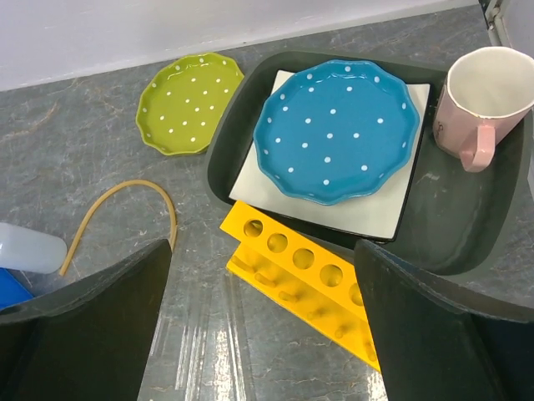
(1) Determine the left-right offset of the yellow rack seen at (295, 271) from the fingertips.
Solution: Right 3.3 centimetres
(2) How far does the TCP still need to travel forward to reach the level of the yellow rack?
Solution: 7.7 centimetres
